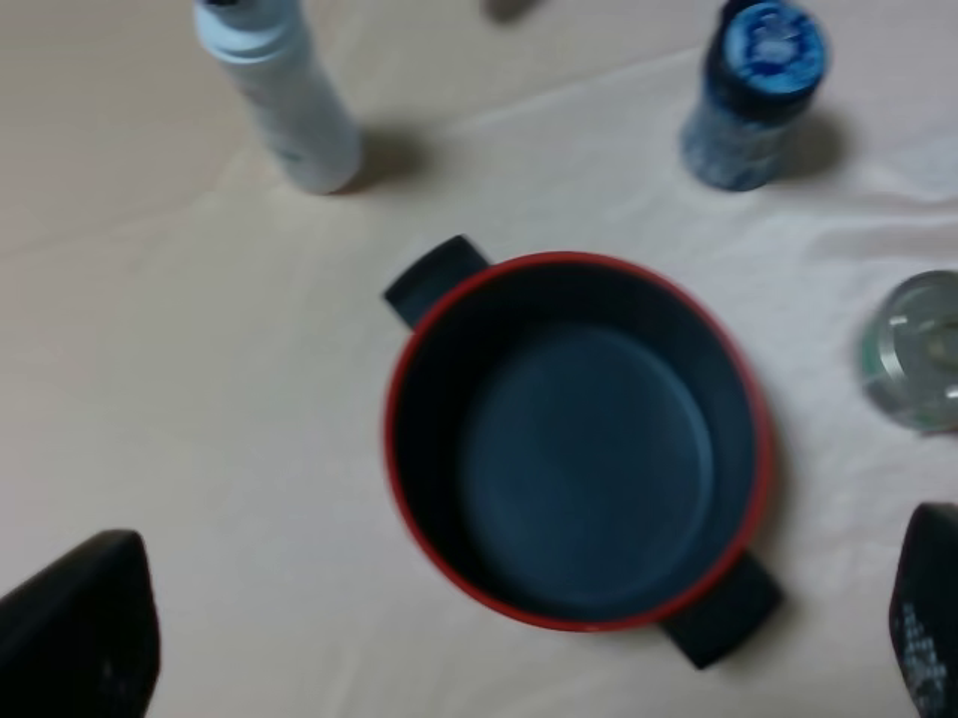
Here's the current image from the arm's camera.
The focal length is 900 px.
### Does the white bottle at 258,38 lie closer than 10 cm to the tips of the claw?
Nope

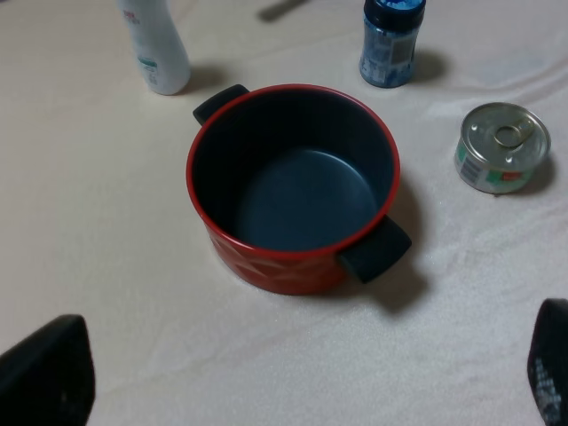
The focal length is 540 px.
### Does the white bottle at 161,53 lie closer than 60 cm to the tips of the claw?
Yep

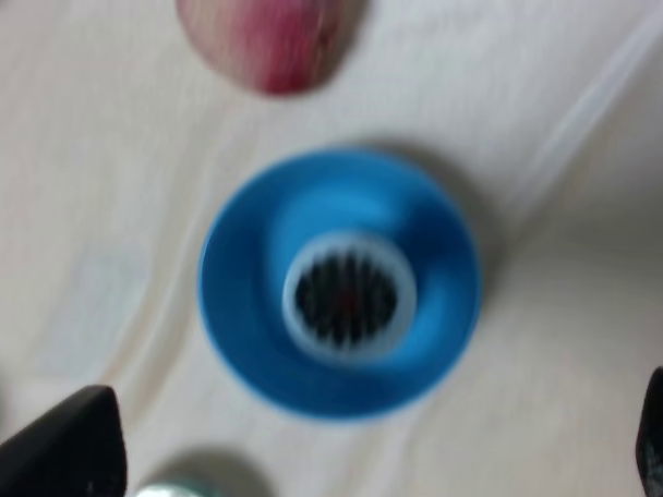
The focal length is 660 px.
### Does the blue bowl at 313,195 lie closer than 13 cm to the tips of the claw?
Nope

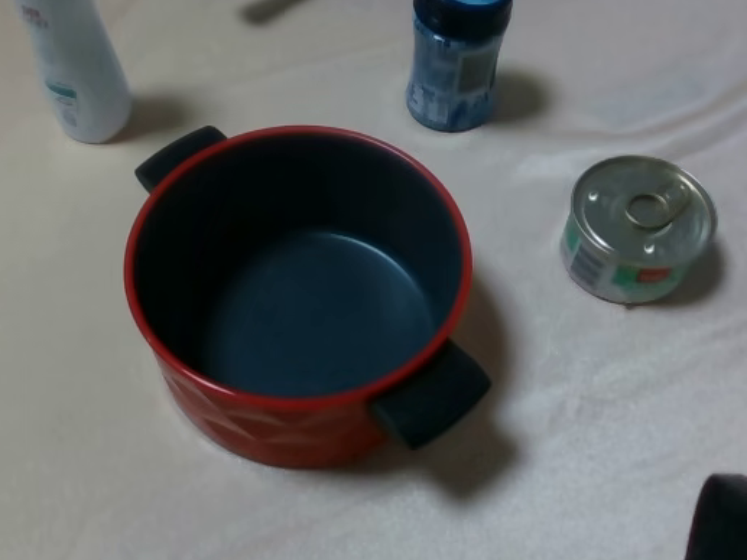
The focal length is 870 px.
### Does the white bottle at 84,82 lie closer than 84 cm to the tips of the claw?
Yep

